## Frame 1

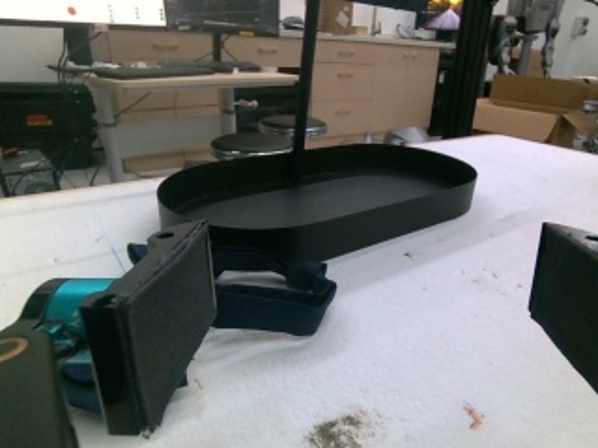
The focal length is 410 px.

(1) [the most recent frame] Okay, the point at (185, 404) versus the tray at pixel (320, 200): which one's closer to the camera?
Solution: the point at (185, 404)
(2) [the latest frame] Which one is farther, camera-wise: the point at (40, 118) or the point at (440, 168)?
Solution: the point at (40, 118)
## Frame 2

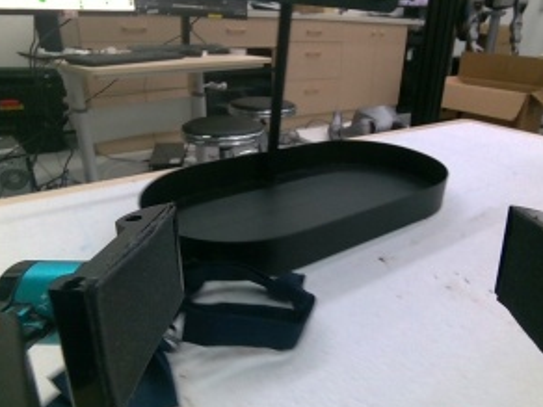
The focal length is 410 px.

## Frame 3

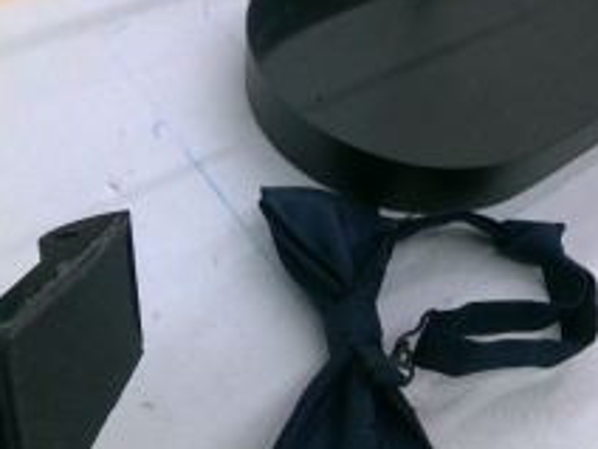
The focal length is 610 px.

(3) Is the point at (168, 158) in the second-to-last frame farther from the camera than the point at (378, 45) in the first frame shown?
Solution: no
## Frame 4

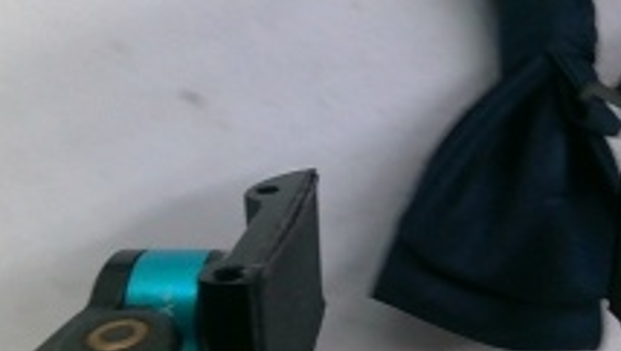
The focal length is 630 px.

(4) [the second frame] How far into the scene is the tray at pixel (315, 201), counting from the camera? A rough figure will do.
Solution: about 0.4 m
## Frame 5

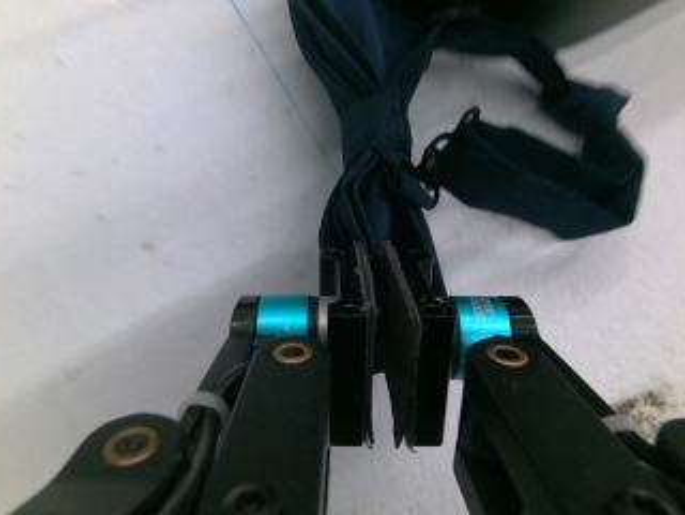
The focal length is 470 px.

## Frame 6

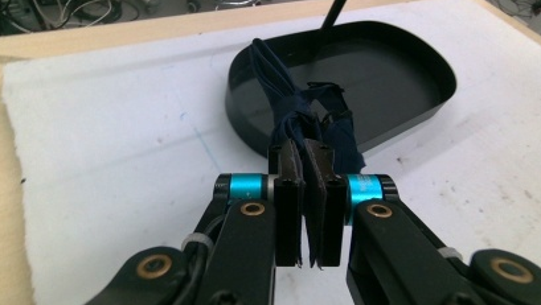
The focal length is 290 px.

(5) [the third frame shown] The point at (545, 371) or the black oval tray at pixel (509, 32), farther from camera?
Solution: the black oval tray at pixel (509, 32)
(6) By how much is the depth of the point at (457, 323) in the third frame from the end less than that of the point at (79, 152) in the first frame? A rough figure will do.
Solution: 2.5 m
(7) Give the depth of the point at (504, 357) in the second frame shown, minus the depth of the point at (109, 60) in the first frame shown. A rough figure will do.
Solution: -2.1 m
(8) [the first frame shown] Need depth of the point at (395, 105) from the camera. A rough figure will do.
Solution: about 3.4 m
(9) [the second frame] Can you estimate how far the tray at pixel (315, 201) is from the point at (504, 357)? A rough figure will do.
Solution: about 0.2 m
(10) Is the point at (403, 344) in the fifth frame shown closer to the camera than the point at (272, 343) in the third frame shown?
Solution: yes
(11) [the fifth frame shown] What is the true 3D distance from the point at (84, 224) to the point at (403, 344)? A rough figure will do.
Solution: about 0.1 m
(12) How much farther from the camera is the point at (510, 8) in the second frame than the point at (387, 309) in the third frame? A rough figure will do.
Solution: 2.8 m
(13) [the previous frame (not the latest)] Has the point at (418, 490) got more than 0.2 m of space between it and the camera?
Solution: no
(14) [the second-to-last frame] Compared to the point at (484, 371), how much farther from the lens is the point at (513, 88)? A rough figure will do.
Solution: about 0.1 m
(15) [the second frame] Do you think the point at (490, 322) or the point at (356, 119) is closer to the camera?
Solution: the point at (490, 322)
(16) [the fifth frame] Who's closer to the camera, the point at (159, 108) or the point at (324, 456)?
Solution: the point at (324, 456)
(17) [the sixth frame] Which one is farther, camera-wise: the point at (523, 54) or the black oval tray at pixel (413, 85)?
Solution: the point at (523, 54)
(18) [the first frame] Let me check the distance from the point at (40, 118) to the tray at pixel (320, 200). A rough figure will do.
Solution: about 2.6 m
